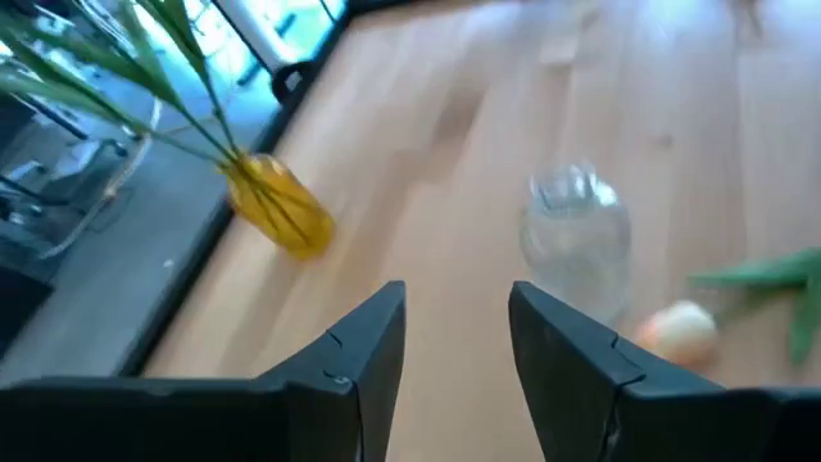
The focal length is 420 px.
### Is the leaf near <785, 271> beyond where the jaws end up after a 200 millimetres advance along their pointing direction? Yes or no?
no

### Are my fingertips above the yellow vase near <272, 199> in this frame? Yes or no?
No.

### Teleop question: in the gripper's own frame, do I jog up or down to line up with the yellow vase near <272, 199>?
It's down in the gripper's frame.

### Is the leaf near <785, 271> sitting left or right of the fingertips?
Pretty sure it's right.

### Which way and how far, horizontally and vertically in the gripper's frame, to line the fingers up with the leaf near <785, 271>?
It's 239 millimetres to the right and 61 millimetres down.

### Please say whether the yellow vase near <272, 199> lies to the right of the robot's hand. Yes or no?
no

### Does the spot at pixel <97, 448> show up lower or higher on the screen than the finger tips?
The spot at pixel <97, 448> is lower in the camera image.

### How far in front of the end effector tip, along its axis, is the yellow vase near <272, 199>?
It's 280 millimetres.

